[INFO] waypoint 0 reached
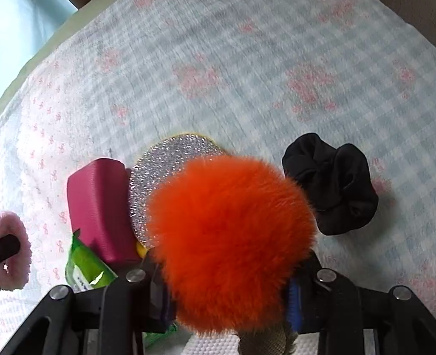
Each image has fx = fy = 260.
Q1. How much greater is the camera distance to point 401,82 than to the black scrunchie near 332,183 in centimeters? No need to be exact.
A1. 3 centimetres

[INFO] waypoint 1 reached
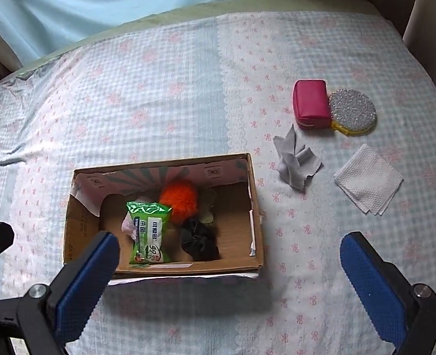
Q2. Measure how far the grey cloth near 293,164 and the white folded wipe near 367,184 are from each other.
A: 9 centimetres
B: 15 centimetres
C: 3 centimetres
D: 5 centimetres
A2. B: 15 centimetres

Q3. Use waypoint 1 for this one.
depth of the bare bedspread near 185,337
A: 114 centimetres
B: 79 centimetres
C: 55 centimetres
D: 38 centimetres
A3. D: 38 centimetres

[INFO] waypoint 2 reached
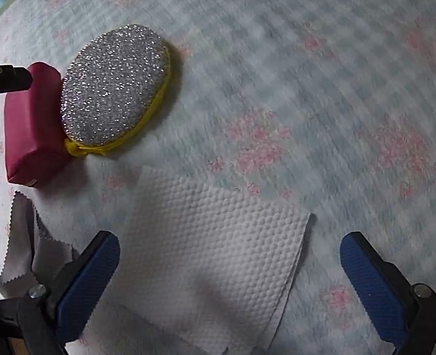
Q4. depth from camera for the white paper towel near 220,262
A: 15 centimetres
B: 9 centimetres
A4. A: 15 centimetres

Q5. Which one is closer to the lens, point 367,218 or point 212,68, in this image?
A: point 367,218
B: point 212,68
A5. A: point 367,218

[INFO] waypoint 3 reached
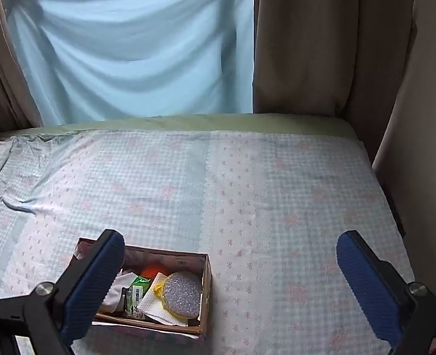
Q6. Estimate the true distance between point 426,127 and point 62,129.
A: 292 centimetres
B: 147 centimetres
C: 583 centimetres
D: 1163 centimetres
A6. B: 147 centimetres

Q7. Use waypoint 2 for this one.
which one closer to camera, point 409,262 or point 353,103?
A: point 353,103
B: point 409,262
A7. B: point 409,262

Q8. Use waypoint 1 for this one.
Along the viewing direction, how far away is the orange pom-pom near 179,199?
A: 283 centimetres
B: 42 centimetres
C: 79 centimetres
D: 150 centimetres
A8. B: 42 centimetres

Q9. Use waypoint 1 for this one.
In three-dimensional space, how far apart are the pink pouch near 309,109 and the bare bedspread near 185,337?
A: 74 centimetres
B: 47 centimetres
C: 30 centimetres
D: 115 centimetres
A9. B: 47 centimetres

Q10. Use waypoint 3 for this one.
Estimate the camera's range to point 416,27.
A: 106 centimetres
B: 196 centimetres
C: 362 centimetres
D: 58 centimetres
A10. D: 58 centimetres

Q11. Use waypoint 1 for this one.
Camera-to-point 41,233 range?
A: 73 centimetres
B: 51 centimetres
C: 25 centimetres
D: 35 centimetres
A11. B: 51 centimetres

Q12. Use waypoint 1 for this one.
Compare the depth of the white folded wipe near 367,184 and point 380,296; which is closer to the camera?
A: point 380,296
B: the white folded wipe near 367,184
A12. A: point 380,296

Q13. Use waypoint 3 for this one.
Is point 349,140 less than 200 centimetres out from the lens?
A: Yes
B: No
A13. A: Yes

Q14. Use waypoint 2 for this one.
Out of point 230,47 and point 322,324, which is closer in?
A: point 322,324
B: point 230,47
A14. A: point 322,324

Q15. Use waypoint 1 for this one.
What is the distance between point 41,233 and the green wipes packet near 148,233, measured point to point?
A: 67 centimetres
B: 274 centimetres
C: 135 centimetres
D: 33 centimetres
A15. D: 33 centimetres

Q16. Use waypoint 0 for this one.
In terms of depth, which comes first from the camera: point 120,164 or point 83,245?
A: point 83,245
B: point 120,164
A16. A: point 83,245

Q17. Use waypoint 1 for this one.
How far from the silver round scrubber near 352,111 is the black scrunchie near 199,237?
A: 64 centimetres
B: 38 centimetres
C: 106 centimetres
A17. B: 38 centimetres

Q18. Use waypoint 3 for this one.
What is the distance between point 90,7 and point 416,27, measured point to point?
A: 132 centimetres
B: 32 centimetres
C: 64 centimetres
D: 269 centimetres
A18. A: 132 centimetres

